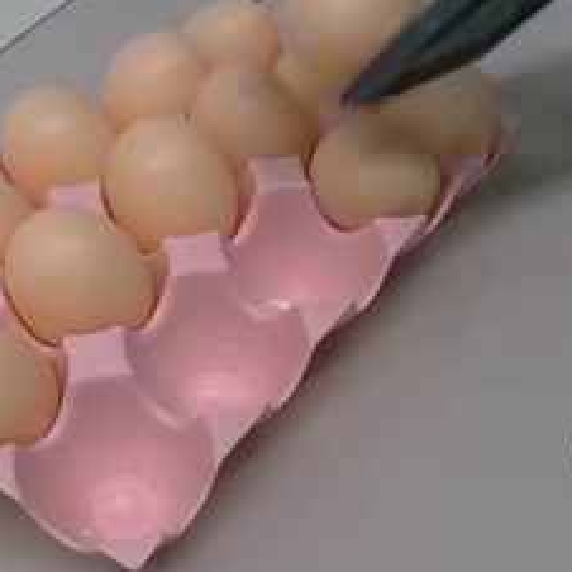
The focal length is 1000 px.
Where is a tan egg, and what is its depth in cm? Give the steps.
Position in the image: (59, 132)
Edge pixels: (0, 163), (108, 114)
Size in the image = √((108 − 0)² + (163 − 114)²) = 119 px
Physical size ≈ 3.8 cm
Distance = focal length × physical size / size in the image = 1000 × 3.8 / 119 = 31.9 cm
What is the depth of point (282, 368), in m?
0.272
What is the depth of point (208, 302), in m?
0.284
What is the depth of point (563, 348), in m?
0.302
